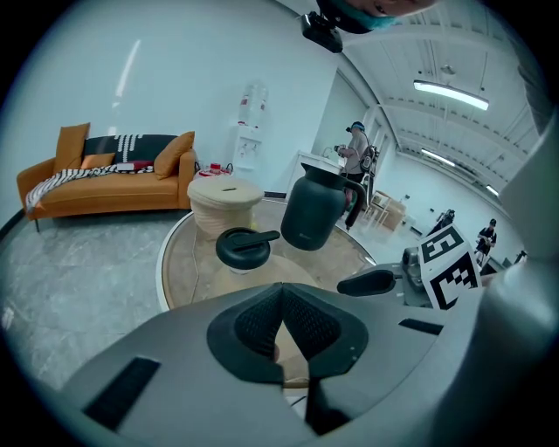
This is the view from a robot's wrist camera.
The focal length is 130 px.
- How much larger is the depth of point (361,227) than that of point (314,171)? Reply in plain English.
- Along the viewing axis, point (361,227) lies beyond point (314,171) by 1.91 m.
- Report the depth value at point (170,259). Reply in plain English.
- The scene depth at point (170,259) is 0.21 m.
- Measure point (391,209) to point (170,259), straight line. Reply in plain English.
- The actual distance between point (391,209) and point (170,259) is close to 3.82 m.
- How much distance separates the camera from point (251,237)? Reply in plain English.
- The distance between the camera and point (251,237) comes out to 0.22 m.
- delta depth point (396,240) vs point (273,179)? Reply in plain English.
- The depth gap between point (273,179) and the farther point (396,240) is 0.29 m.
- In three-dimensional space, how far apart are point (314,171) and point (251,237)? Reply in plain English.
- The straight-line distance between point (314,171) and point (251,237) is 0.19 m.
